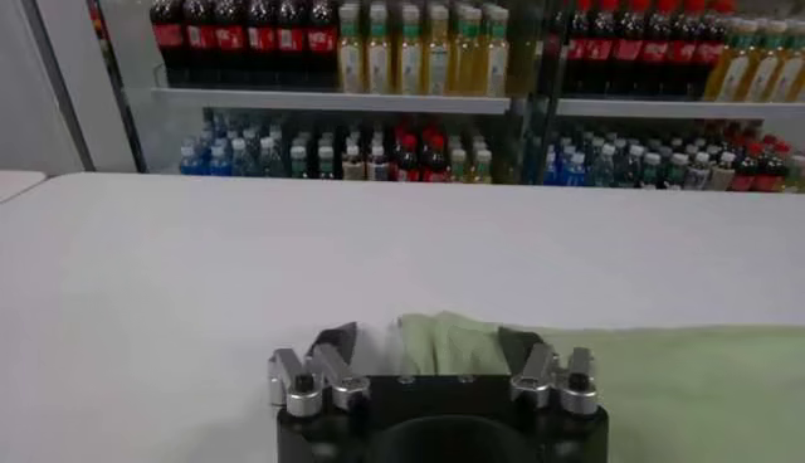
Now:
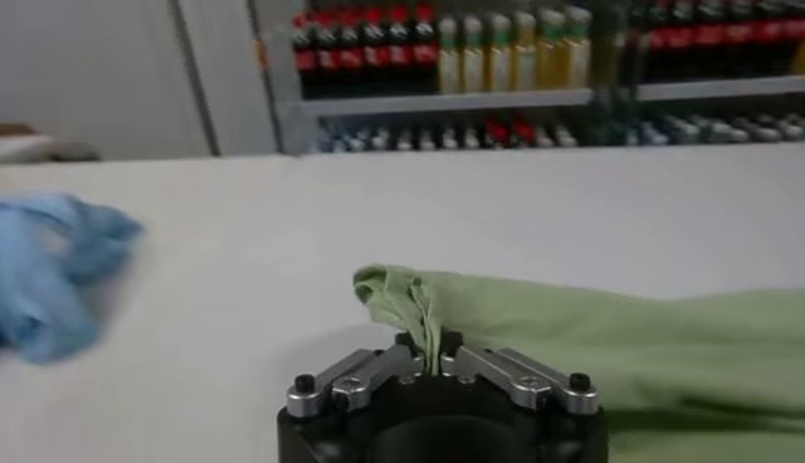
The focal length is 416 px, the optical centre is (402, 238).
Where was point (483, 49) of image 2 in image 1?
[390, 43]
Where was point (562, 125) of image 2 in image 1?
[479, 136]
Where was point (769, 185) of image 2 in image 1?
[727, 267]
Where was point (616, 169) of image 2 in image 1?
[524, 227]
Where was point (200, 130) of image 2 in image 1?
[56, 112]
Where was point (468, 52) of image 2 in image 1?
[373, 44]
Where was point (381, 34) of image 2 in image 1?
[265, 12]
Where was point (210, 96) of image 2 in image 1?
[67, 70]
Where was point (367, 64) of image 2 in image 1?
[249, 48]
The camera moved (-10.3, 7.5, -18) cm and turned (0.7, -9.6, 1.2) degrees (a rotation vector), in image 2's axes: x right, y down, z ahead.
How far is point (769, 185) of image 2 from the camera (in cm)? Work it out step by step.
Same point in image 1: (727, 267)
Lens distortion: small
Corrected for the turn = (727, 267) rotated by (-0.7, 9.6, -1.2) degrees = (859, 269)
Disparity in x = 859 - 769 = 90 px
Pixels from centre = 859 - 402 = 457 px
Depth = (focal length × move right - pixels from centre × move ahead) / disparity = (416 × (-10.3) - 457 × (-18)) / 90 = (-4284.8 - (-8226)) / 90 = 3941.2 / 90 = 43.8 cm
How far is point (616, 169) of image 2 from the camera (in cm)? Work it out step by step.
Same point in image 1: (524, 227)
Lens distortion: small
Corrected for the turn = (524, 227) rotated by (-0.7, 9.6, -1.2) degrees = (604, 228)
Disparity in y = 228 - 169 = 59 px
Pixels from centre = 228 - 238 = -10 px
Depth = (focal length × move down - pixels from centre × move ahead) / disparity = (416 × 7.5 - (-10) × (-18)) / 59 = (3120 - 180) / 59 = 2940 / 59 = 49.8 cm
